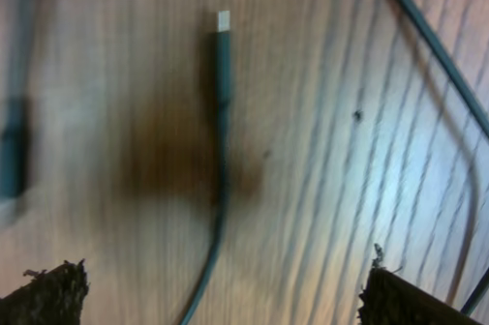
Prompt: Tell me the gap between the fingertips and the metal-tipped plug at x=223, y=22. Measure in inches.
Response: 3.5 inches in a straight line.

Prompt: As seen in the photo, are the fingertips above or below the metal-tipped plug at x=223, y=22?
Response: The fingertips appear below the metal-tipped plug at x=223, y=22 in the photo.

